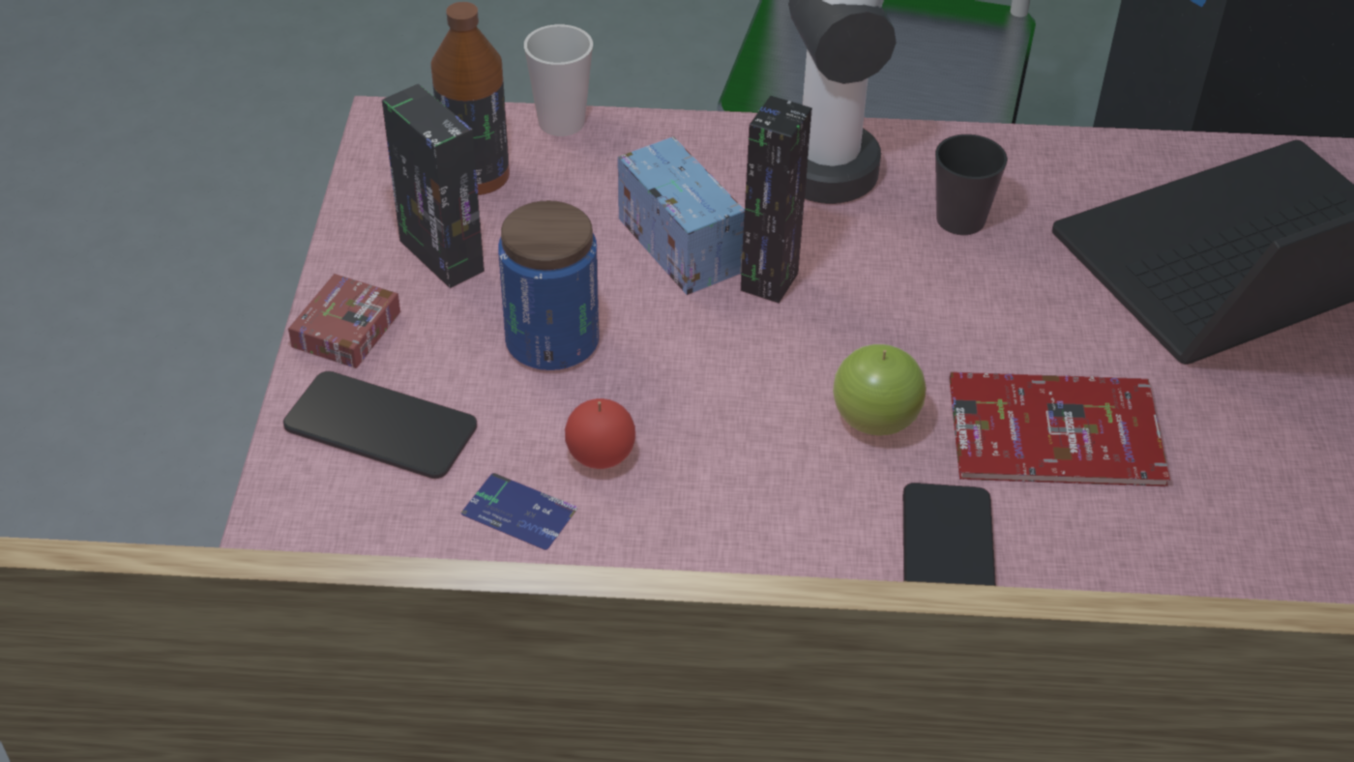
Which is the more distant of the phone located at [381, 424] and the spot at pixel [553, 78]?
[a] the spot at pixel [553, 78]
[b] the phone located at [381, 424]
a
Work out how far the spot at pixel [146, 357] is from the camera's viewpoint.
[a] 15.2 feet
[b] 9.6 feet
b
At what distance from the camera does the jar located at [549, 284] appear?
[a] 16.0 feet
[b] 9.0 feet
[c] 2.9 feet
[d] 5.1 feet
d
what depth is the cup located at [967, 181] at
[a] 2.9 feet
[b] 1.5 feet
[c] 5.6 feet
c
Is the box located at [434, 185] out past 3 feet from the camera?
[a] No
[b] Yes
b
I'd like the distance from the camera to the spot at pixel [814, 216].
[a] 22.1 feet
[b] 5.9 feet
[c] 9.1 feet
[d] 14.2 feet
b
What depth does the camera see the spot at pixel [784, 366] at?
[a] 30.9 feet
[b] 9.6 feet
[c] 17.3 feet
[d] 5.4 feet
d
